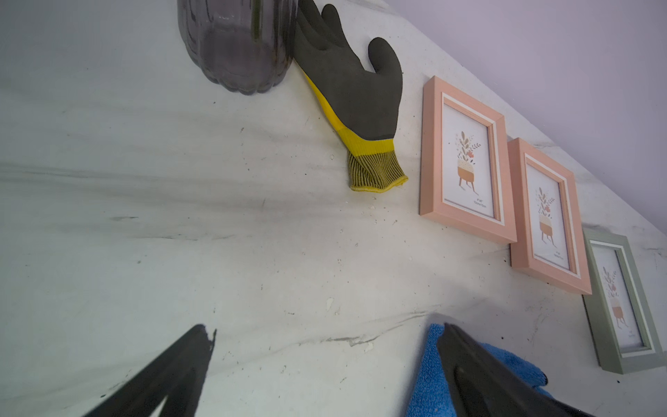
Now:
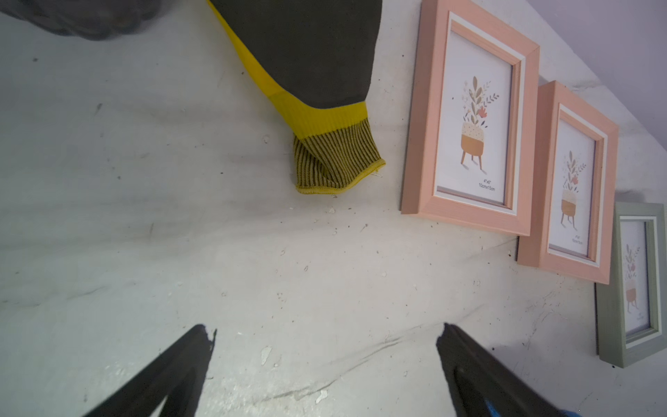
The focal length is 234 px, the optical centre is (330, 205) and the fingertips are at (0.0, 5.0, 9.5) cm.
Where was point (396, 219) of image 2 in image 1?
[416, 219]
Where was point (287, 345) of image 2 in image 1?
[344, 300]
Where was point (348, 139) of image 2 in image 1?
[384, 160]
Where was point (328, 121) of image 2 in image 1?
[372, 148]
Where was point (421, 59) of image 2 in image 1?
[426, 118]
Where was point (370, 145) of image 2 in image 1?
[397, 166]
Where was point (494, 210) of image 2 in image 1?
[488, 219]
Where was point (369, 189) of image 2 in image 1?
[397, 196]
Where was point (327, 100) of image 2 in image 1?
[371, 135]
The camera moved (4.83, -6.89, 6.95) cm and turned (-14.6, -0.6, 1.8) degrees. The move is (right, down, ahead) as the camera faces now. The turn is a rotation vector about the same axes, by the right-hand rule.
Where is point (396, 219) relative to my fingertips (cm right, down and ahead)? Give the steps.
In image 1: (416, 219)
Lens distortion: small
Without the rotation = (416, 219) rotated by (14.6, 0.6, -1.8) degrees = (420, 156)
Parallax in y = 156 − 219 = -63 px
Pixels from centre = 156 − 205 = -49 px
Depth = (focal length × move down − pixels from centre × move ahead) / parallax = (234 × (-6.89) − (-49) × 6.95) / (-63) = (-1612.26 − (-340.55)) / (-63) = -1271.71 / (-63) = 20.2 cm
Right of the camera = (x − centre x) × depth / focal length = (396 − 330) × 20.2 / 234 = 5.7 cm
Down from the camera = (y − centre y) × depth / focal length = (219 − 205) × 20.2 / 234 = 1.2 cm
From the fingertips = (right, down, depth) − fingertips = (5.7, 1.2, 20.2) − (0.0, 5.0, 9.5) = (5.7, -3.8, 10.7) cm
Between the fingers? no
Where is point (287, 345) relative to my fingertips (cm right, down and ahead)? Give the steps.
In image 1: (344, 300)
Lens distortion: small
Without the rotation = (344, 300) rotated by (14.6, 0.6, -1.8) degrees = (347, 235)
Parallax in y = 235 − 345 = -110 px
Pixels from centre = 235 − 205 = 30 px
Depth = (focal length × move down − pixels from centre × move ahead) / parallax = (234 × (-6.89) − 30 × 6.95) / (-110) = (-1612.26 − 208.5) / (-110) = -1820.76 / (-110) = 16.6 cm
Right of the camera ≈ -3.0 cm
Down from the camera ≈ 9.4 cm
From the fingertips = (right, down, depth) − fingertips = (-3.0, 9.4, 16.6) − (0.0, 5.0, 9.5) = (-3.0, 4.4, 7.1) cm
Between the fingers? no
